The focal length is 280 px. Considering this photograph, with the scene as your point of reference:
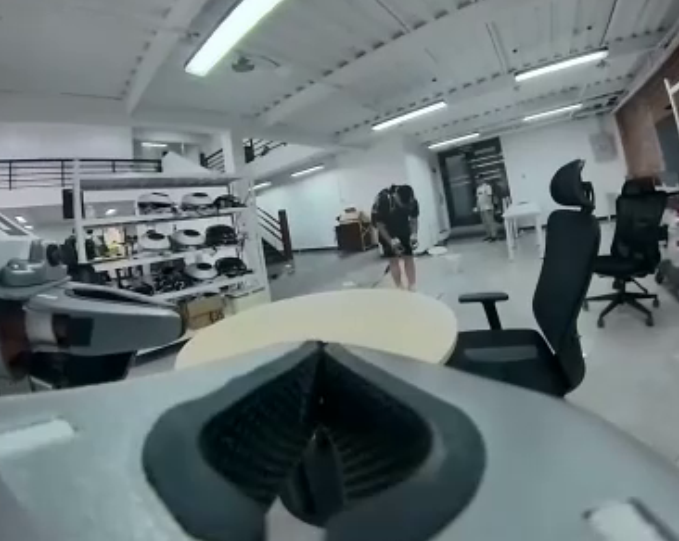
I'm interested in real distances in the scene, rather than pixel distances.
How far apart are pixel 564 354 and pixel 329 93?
3.236 metres

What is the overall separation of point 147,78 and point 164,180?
1.040m

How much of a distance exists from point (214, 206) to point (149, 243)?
77.8cm

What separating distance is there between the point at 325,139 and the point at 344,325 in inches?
171.89

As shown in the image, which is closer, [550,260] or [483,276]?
[550,260]

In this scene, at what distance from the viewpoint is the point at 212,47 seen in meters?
1.398

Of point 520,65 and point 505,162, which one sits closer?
point 520,65

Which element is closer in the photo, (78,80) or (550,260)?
(550,260)

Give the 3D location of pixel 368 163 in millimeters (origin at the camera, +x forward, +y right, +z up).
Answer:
(4978, 560, 1982)

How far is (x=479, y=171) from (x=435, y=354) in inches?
214.95

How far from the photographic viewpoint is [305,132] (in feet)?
13.907

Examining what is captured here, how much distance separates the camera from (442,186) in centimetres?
554.1

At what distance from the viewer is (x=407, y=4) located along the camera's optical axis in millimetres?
1629

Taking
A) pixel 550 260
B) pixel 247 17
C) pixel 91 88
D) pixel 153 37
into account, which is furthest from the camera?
pixel 91 88

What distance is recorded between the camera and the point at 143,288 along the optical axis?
2.390 metres

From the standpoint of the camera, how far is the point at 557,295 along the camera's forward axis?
0.878m

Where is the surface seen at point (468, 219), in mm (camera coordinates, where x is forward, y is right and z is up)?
(5508, 2686, 986)

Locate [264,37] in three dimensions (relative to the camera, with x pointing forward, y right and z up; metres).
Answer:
(1.834, -0.643, 1.976)

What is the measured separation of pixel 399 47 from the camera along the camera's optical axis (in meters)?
2.125

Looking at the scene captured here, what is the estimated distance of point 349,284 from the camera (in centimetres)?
432.5

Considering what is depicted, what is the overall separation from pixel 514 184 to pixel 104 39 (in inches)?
256.09

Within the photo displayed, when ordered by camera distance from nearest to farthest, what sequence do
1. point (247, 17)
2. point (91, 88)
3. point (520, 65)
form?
point (247, 17) → point (91, 88) → point (520, 65)

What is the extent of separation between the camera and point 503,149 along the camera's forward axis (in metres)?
4.777
